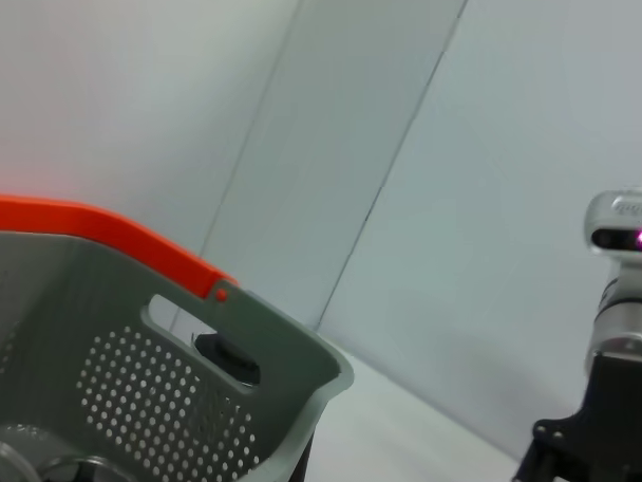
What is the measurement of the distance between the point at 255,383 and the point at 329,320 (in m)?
0.53

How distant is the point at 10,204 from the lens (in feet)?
1.42

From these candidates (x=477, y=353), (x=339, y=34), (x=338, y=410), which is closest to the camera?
(x=339, y=34)

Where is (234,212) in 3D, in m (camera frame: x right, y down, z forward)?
(-0.092, -0.030, 0.690)

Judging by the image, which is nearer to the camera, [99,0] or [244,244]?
[99,0]

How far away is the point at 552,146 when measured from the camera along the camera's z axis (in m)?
0.87

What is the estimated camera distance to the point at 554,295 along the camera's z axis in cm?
87.6

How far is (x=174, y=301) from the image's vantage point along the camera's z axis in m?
0.48

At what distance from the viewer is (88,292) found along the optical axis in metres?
0.50

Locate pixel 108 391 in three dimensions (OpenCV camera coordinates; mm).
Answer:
(-165, 117, 501)

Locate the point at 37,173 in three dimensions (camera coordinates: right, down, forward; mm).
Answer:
(-203, -48, 462)

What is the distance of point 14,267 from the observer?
456 mm

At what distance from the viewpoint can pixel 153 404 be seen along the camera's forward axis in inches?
19.16

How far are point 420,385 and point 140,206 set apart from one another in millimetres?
560

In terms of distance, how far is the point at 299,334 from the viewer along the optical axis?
0.43m

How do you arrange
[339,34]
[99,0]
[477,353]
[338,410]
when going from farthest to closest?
[477,353] > [338,410] > [339,34] > [99,0]

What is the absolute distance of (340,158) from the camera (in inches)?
32.71

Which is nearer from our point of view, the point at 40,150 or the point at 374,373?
the point at 40,150

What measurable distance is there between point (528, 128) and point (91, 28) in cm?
62.3

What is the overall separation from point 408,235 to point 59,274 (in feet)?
1.91

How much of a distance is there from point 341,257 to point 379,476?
36.7 cm

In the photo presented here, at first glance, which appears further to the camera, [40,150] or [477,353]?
[477,353]

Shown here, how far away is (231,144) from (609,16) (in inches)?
21.10
